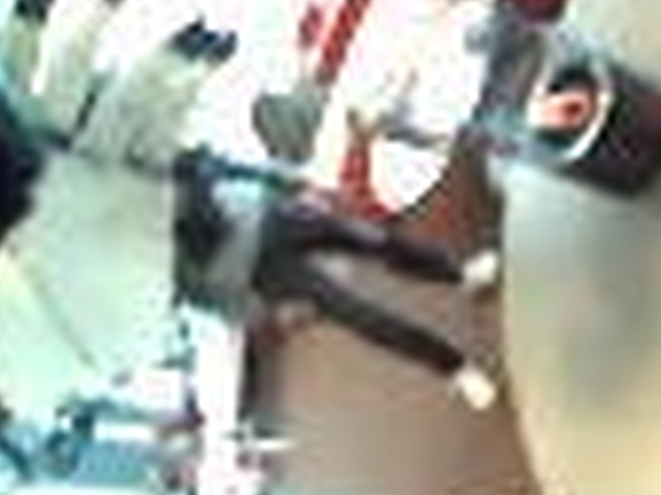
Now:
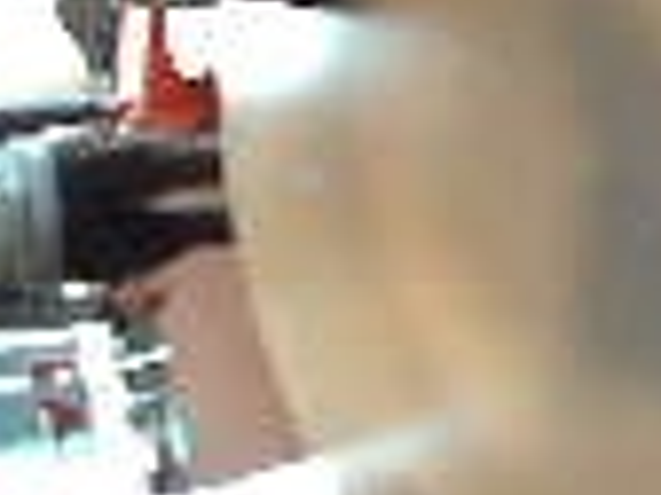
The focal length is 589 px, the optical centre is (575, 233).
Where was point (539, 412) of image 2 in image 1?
out of view
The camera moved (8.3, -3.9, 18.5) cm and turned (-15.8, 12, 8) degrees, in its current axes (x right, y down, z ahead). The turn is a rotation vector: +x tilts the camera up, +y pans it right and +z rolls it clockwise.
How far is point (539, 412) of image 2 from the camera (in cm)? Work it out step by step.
Match in image 1: out of view, so can't triangulate
Depth by eye ≈ 24.2 cm
